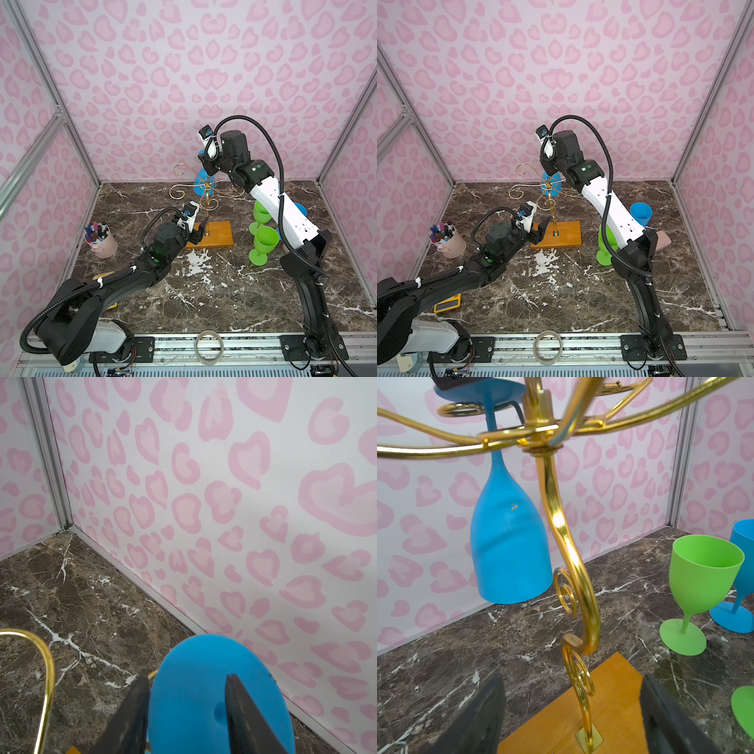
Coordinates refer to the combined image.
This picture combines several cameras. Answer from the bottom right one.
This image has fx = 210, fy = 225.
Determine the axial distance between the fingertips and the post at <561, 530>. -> 3.1 centimeters
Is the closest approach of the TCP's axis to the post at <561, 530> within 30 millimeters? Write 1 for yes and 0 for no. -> 0
